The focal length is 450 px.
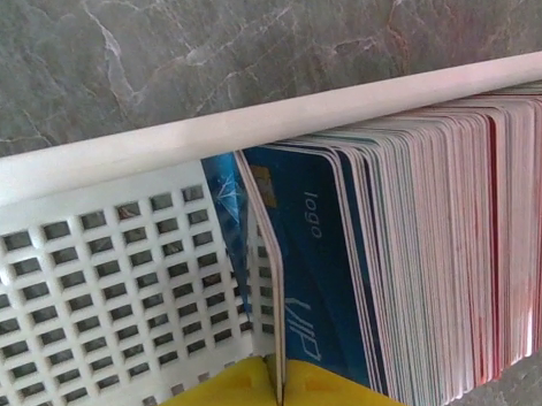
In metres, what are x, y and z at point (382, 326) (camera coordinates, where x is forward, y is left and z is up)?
(0.106, -0.027, -0.030)

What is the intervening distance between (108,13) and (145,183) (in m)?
0.045

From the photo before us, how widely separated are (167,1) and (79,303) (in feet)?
0.284

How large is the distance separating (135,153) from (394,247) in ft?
0.194

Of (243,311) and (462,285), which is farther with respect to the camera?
(243,311)

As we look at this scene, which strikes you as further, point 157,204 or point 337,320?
point 157,204

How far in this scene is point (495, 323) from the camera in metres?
0.127

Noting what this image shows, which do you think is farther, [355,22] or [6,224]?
[355,22]

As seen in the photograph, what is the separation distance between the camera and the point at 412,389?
4.64 inches

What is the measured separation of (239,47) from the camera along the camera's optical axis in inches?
5.22

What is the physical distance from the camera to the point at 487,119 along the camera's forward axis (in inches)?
4.14

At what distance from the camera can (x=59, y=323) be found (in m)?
0.127

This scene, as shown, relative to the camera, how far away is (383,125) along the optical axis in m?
0.107

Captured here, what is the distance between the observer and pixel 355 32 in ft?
0.483

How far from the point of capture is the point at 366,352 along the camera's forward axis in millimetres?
105

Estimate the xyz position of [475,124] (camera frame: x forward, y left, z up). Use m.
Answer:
(0.104, -0.048, 0.018)

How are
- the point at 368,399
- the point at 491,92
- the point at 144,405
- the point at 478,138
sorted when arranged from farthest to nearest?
the point at 144,405 → the point at 491,92 → the point at 478,138 → the point at 368,399

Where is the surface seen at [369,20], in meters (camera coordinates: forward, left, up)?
(0.149, -0.033, 0.060)

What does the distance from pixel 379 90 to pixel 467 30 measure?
86mm

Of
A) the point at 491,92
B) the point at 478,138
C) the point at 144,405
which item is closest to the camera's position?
the point at 478,138

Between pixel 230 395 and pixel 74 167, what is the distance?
4.8cm

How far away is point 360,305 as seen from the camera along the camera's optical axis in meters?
0.100

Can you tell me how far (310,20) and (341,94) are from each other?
4.8cm
